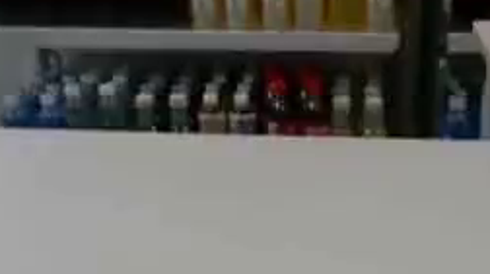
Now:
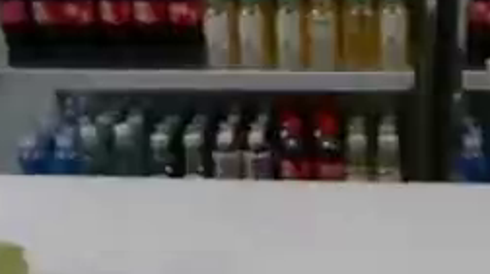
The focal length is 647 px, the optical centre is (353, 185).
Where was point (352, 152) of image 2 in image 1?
[337, 114]
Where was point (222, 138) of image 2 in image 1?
[207, 99]
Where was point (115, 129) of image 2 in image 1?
[100, 89]
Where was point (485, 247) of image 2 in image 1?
[464, 201]
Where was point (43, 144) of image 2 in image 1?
[27, 104]
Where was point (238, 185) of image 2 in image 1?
[223, 141]
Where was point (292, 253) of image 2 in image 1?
[276, 206]
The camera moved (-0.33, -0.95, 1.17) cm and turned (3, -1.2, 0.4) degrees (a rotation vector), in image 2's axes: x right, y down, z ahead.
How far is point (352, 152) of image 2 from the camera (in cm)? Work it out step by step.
In image 1: (337, 114)
Lens distortion: small
With the camera's turn undone = (337, 114) rotated by (-3, 1.2, -0.4) degrees = (350, 148)
Parallax in y = 148 − 152 = -4 px, too small to triangulate
Depth by eye ≈ 140.3 cm
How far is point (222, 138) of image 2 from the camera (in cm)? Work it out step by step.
In image 1: (207, 99)
Lens distortion: small
With the camera's turn undone = (207, 99) rotated by (-3, 1.2, -0.4) degrees = (221, 135)
Parallax in y = 135 − 138 = -3 px, too small to triangulate
Depth by eye ≈ 141.3 cm
